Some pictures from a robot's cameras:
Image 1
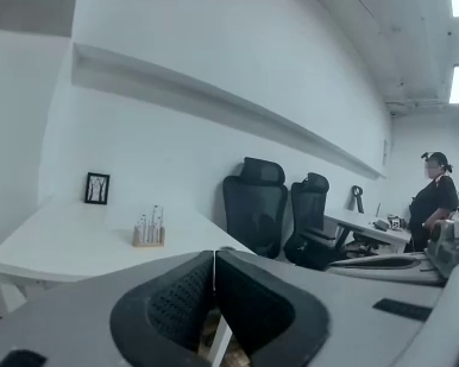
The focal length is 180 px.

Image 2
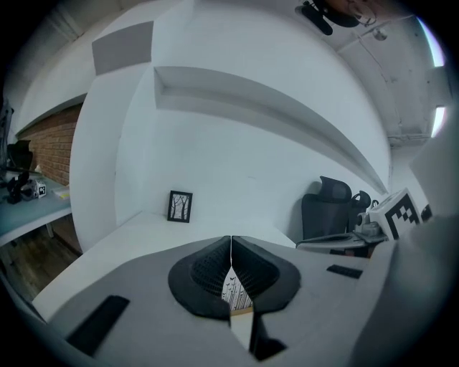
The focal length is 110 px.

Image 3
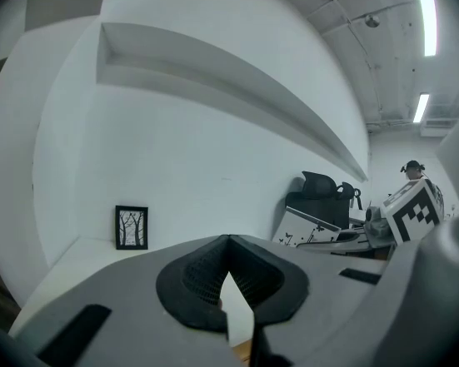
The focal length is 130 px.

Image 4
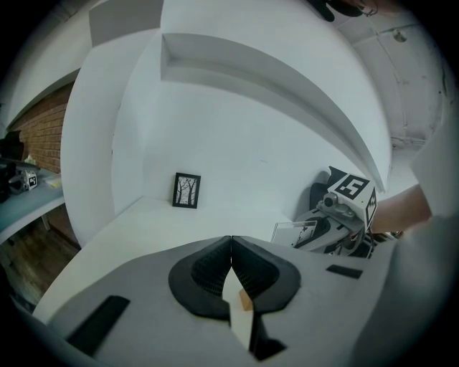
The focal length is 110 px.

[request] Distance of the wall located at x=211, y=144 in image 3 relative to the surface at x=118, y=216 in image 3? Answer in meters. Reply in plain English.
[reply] approx 0.42 m
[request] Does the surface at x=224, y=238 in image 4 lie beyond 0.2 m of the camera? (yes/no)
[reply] no
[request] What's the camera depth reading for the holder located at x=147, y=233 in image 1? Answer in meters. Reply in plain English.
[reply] 0.55 m.
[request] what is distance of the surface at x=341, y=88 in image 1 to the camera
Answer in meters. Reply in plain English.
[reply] Approximately 1.73 m.
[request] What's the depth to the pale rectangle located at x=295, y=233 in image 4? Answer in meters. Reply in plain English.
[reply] Roughly 0.13 m from the viewpoint.
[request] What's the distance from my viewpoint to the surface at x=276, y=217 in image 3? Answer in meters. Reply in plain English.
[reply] Roughly 0.73 m from the viewpoint.
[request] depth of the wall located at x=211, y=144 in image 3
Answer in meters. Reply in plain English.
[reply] I'd estimate 0.48 m.
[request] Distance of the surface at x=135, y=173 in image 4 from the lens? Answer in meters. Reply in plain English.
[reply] Roughly 0.36 m from the viewpoint.
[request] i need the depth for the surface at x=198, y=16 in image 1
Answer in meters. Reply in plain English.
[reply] The surface at x=198, y=16 in image 1 sits about 0.72 m away.
